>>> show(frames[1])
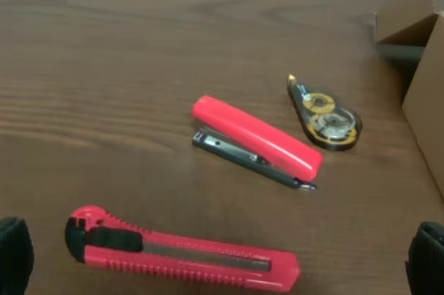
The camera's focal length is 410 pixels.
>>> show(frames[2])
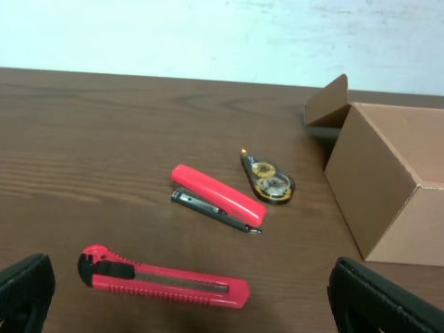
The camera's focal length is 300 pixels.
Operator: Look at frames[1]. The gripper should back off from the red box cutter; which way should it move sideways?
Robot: Right.
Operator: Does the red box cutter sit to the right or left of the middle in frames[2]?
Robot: Left.
